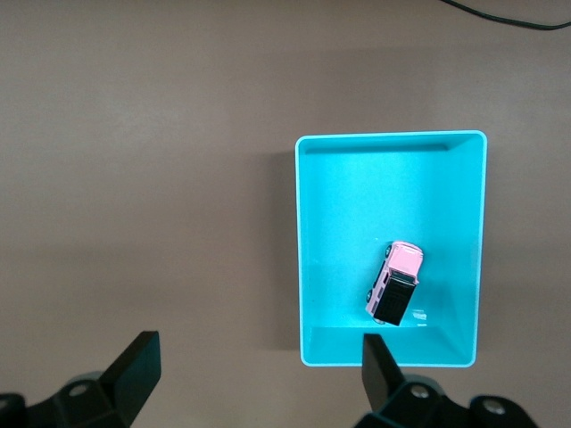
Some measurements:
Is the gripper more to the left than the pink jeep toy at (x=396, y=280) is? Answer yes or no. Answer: yes
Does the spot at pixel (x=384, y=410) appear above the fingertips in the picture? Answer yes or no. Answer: No.
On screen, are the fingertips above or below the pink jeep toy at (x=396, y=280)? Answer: The fingertips appear below the pink jeep toy at (x=396, y=280) in the shot.
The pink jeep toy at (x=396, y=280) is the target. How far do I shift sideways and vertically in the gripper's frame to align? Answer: The gripper should go 166 millimetres to the right and 68 millimetres down.
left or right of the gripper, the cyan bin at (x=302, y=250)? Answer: Right, as far as I can tell.
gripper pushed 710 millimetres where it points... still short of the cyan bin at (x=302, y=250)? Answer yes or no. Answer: no
